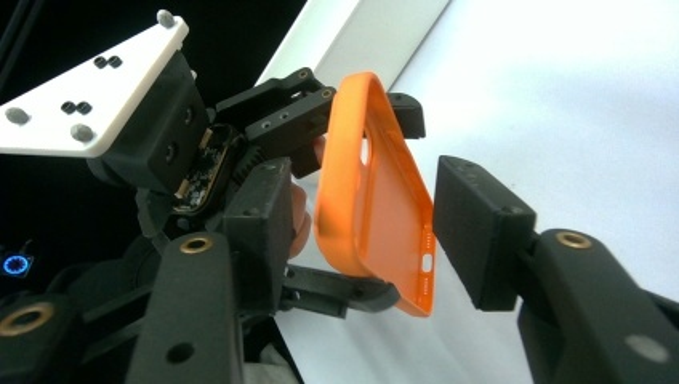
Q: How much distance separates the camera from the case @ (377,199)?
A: 161 mm.
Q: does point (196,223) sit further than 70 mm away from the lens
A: Yep.
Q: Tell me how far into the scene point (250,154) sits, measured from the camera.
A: 172 mm.
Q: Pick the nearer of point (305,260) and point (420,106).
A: Point (420,106).
